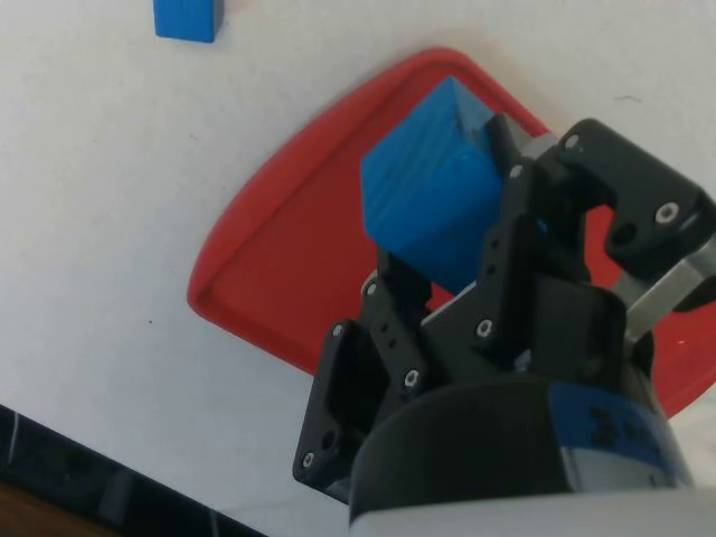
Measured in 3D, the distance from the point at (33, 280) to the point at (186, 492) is 29.5 centimetres.
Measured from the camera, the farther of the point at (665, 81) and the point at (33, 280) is the point at (33, 280).
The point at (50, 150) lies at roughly 40.8 centimetres from the camera.
